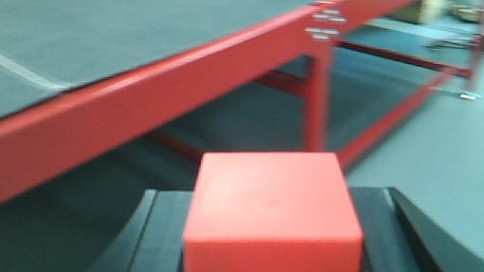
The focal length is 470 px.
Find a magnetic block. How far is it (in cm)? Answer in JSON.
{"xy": [273, 232], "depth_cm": 8.9}
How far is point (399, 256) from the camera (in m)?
0.089
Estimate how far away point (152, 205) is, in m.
0.106
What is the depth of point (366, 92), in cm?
250.8
